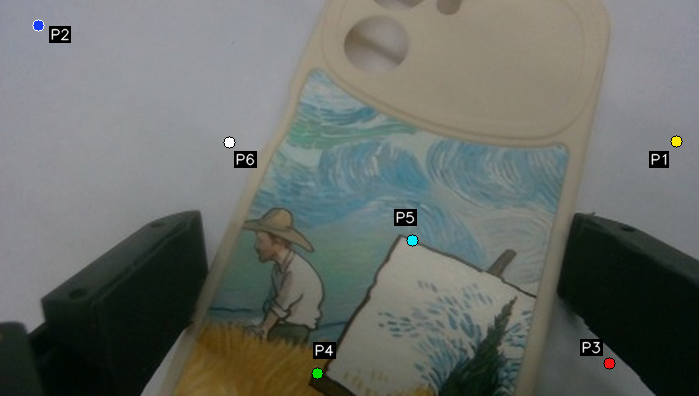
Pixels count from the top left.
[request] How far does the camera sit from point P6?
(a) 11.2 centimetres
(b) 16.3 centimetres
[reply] a
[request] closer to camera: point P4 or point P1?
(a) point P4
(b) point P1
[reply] a
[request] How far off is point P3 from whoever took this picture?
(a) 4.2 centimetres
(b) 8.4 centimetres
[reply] b
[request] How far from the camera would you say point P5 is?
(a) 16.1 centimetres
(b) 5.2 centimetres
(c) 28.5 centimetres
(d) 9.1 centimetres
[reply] d
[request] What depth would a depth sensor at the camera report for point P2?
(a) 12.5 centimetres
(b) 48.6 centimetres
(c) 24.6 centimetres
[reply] a
